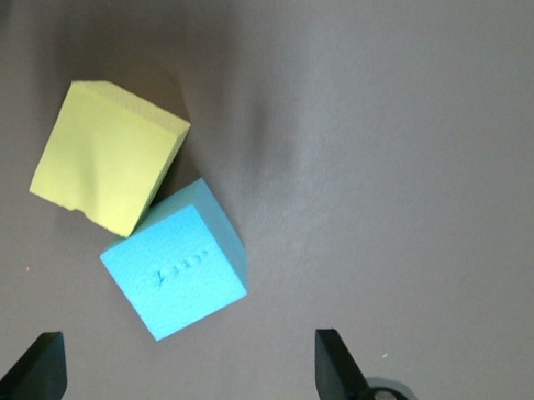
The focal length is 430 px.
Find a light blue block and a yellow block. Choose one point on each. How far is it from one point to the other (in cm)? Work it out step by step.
Light blue block: at (178, 268), depth ≈ 22.5 cm
Yellow block: at (112, 146), depth ≈ 21.2 cm
Offset across the image ≈ 7.1 cm
Depth offset = 22.5 - 21.2 = 1.3 cm
Straight-line distance = √(offset across the image² + depth offset²) = √(7.1² + 1.3²) = 7.2 cm
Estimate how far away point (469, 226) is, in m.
0.273
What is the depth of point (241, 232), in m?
0.281
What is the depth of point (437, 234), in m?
0.275
